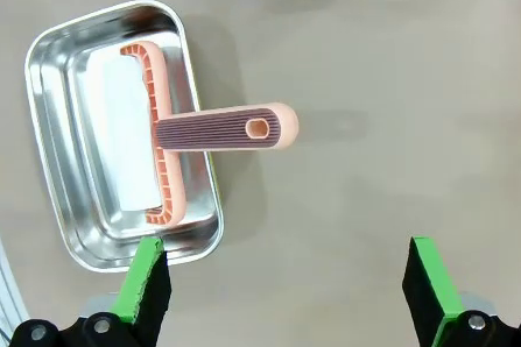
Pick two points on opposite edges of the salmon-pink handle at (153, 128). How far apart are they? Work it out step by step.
Real span ≈ 13.2 cm
Edges: (140, 41), (169, 226)
Span in pixels = √((169 - 140)² + (226 - 41)²) = 187 px
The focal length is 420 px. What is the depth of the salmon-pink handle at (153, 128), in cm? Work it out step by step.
Depth = focal length · real span / span in pixels = 420 · 13.2 / 187 = 29.6 cm
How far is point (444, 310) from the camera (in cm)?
10.1
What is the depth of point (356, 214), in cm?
34.3
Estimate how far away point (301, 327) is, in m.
0.353
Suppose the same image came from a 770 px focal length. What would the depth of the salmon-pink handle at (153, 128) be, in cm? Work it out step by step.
Depth = focal length · real span / span in pixels = 770 · 13.2 / 187 = 54.4 cm
